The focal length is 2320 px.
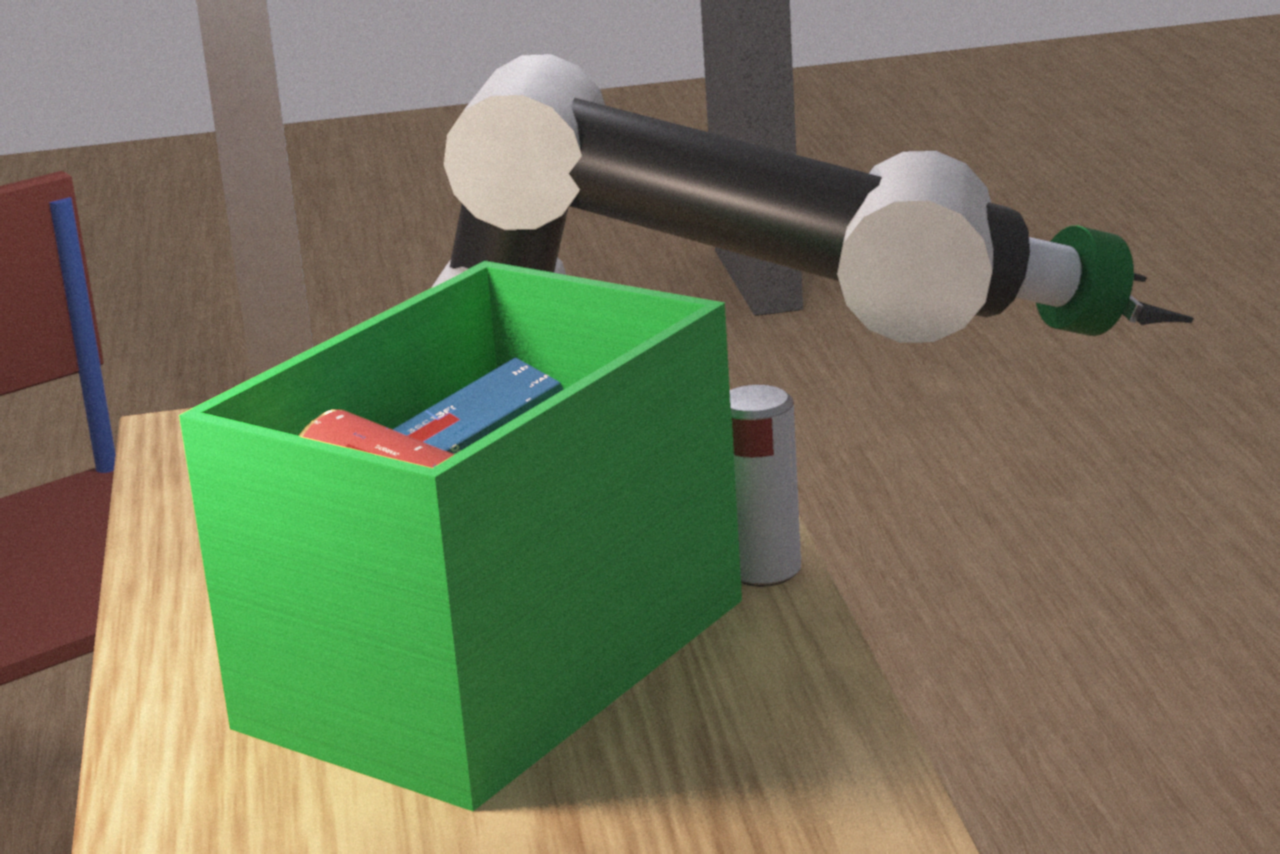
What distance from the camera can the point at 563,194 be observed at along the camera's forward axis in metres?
1.783

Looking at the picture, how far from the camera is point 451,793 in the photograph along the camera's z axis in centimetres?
138.8

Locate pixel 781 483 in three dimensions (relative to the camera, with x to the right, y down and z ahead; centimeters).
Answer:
(9.7, 3.9, 159.0)

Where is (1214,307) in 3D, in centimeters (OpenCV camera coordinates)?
(110.6, -23.0, 446.9)

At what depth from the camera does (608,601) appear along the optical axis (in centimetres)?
146.4

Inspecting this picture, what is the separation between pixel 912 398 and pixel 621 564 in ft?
9.002

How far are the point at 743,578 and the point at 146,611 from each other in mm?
425

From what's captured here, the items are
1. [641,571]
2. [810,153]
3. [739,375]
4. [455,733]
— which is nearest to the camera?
[455,733]

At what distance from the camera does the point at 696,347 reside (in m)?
1.498

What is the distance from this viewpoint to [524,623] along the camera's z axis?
1392 mm

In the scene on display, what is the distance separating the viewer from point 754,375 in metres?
4.314

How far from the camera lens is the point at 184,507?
181.0cm

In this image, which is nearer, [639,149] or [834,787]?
[834,787]

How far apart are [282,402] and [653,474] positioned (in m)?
0.239

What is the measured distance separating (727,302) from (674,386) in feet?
10.515

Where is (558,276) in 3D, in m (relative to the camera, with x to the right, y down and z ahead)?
(-0.056, -0.103, 1.586)

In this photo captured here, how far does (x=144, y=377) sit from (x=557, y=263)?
274.6 centimetres

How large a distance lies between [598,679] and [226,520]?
0.834ft

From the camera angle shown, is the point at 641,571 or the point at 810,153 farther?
the point at 810,153

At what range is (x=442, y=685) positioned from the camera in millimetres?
1356

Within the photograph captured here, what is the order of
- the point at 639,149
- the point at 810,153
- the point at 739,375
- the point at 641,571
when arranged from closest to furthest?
the point at 641,571 → the point at 639,149 → the point at 739,375 → the point at 810,153

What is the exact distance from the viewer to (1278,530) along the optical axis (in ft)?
11.782

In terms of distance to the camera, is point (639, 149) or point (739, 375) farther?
point (739, 375)
